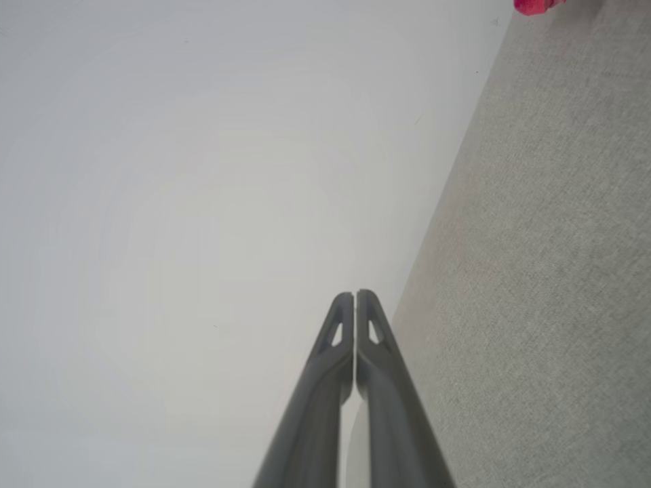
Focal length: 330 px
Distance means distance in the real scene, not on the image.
### Can you estimate how far pixel x=618, y=173 is from pixel x=144, y=313?
Close to 0.743 m.

### In this picture, how far from the camera is pixel x=76, y=154?
Depth: 0.539 m.

### pixel x=234, y=323 vs pixel x=618, y=173, which is further away
Pixel x=234, y=323.

### Range to pixel x=646, y=25?
Somewhere near 0.146 m.

### Check which of pixel x=579, y=413 and pixel x=557, y=266 is farther from the camera.
Pixel x=557, y=266 is farther.

### Looking at this photo, what's the depth of pixel x=144, y=313?
Roughly 0.676 m from the viewpoint.

### Between pixel x=579, y=413 and pixel x=76, y=154, what's the distance?
Around 0.680 m.

### Q: distance between pixel x=234, y=323 and pixel x=557, y=266?
Close to 0.602 m.

